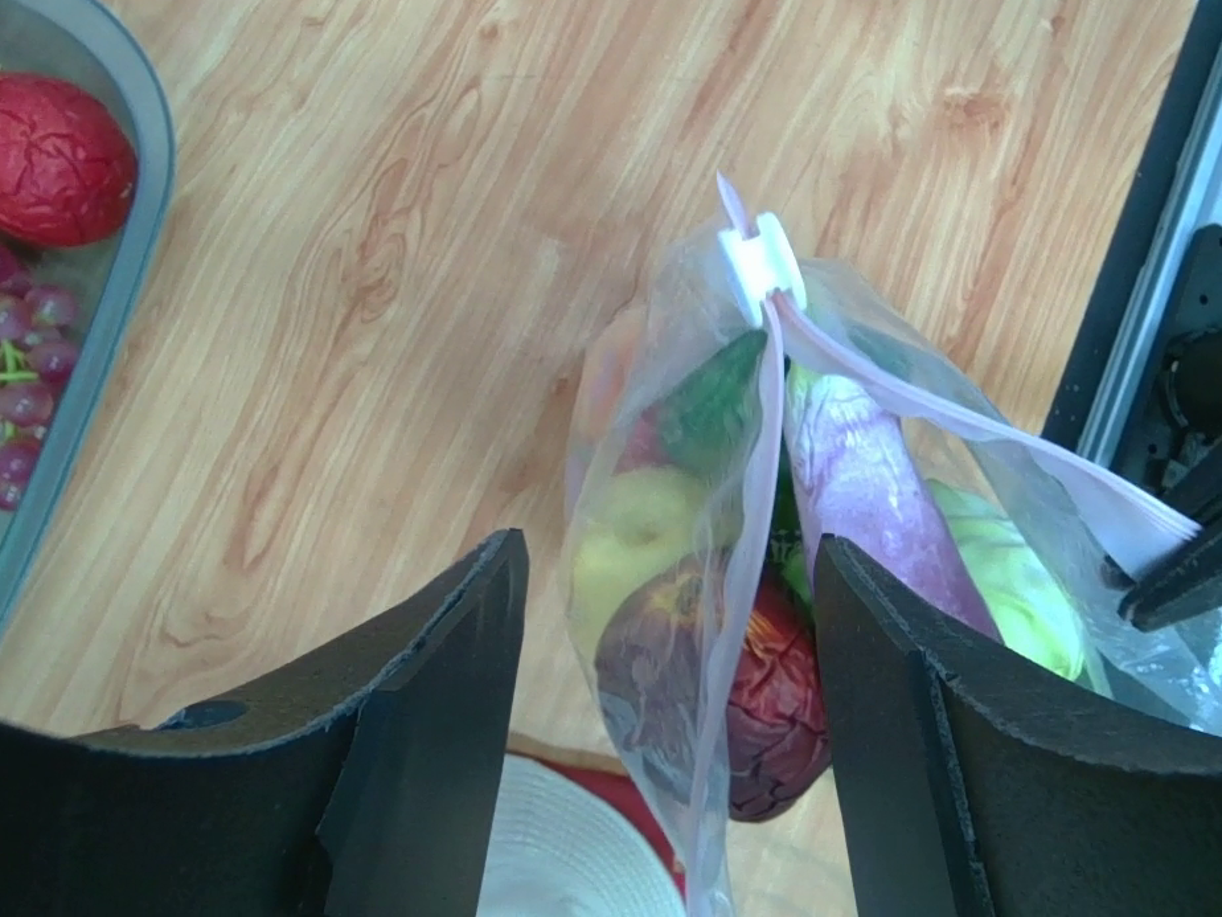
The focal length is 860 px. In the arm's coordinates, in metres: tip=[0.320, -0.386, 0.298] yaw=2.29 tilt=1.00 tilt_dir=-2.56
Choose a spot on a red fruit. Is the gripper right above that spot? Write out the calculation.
Red fruit: at (32, 144)
Going straight down, the gripper lands at: (552, 545)
Error right in the picture ≈ -0.208 m
Error up in the picture ≈ 0.149 m
Picture right, in the arm's axes = (cos(yaw), sin(yaw)) = (cos(2.29), sin(2.29)) = (-0.659, 0.752)
Picture up, in the arm's axes = (-sin(yaw), cos(yaw)) = (-0.752, -0.659)
Move = error right * picture right + error up * picture up = -0.208 * (-0.659, 0.752) + 0.149 * (-0.752, -0.659) = (0.025, -0.255) m
Target = tip + move = (0.320, -0.386) + (0.025, -0.255) = (0.345, -0.641) m
Distance to move = sqrt(0.025^2 + (-0.255)^2) = 0.256 m
Lined up (within 0.02 m)? 0.256 >= 0.02, so no
